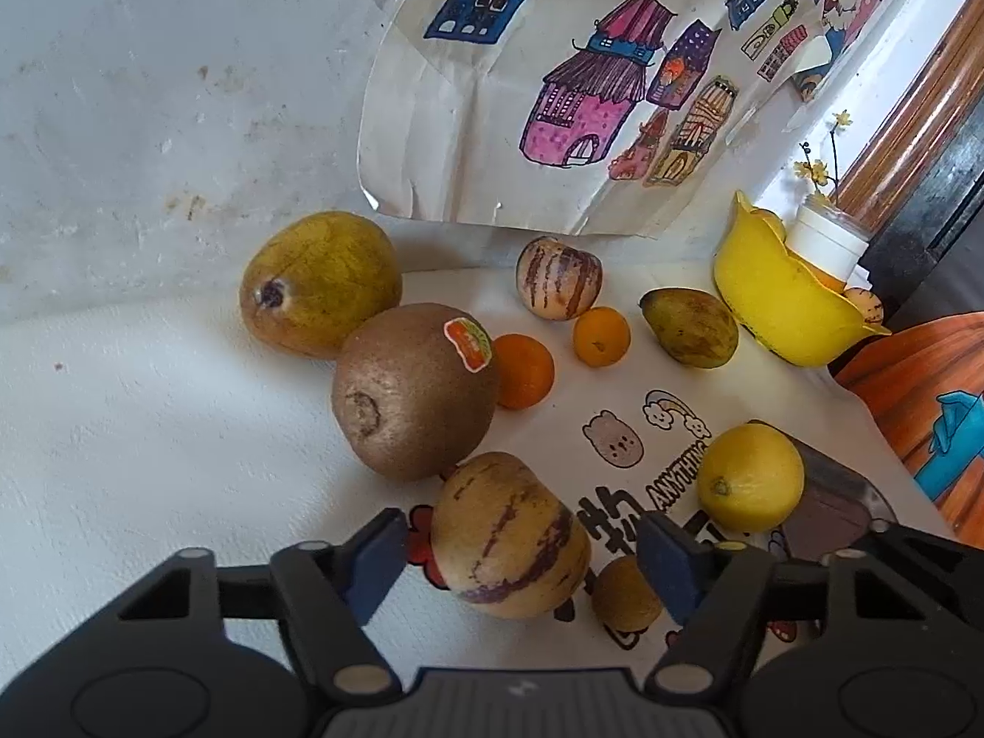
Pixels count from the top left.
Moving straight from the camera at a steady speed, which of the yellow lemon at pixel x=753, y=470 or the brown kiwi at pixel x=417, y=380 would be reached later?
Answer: the yellow lemon
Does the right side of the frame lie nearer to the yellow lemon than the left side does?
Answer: yes
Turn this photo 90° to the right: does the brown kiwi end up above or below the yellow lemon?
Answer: above
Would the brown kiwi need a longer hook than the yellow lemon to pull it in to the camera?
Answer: no
